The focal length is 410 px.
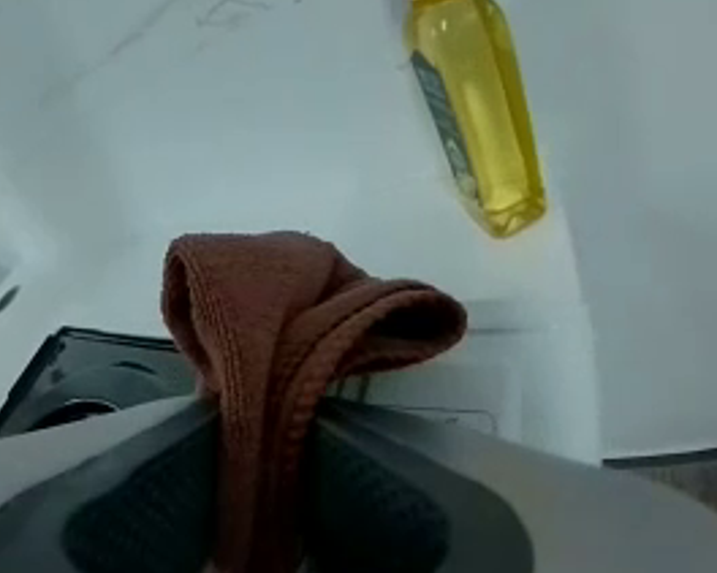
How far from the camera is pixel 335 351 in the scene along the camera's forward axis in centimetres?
10.1

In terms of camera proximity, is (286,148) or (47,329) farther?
(47,329)

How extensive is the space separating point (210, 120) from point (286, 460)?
29.8 centimetres

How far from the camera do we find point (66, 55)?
27.1 centimetres

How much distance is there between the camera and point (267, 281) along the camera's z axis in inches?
4.06

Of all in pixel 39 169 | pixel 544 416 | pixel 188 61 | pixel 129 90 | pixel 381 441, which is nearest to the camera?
pixel 381 441

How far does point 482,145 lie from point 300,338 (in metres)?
0.163

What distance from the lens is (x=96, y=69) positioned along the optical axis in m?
0.280

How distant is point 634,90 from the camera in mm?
230

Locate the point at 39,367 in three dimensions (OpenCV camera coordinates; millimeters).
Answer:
(-209, 65, 228)

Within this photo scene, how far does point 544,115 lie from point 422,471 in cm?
25.6

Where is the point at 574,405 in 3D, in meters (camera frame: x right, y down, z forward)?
(0.099, 0.056, 0.188)

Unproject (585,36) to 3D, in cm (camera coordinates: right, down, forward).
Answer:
(14.3, -13.9, 21.0)

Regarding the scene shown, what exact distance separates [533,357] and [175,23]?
316 millimetres

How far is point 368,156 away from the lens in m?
0.314

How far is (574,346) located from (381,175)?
192 millimetres

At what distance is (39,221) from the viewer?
52.2 centimetres

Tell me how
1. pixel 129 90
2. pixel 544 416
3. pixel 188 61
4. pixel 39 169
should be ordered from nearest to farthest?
pixel 544 416 → pixel 188 61 → pixel 129 90 → pixel 39 169

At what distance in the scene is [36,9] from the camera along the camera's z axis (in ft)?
0.764

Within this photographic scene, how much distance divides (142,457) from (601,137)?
1.017 ft

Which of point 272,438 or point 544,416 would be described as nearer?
point 272,438

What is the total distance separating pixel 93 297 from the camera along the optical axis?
0.432 m
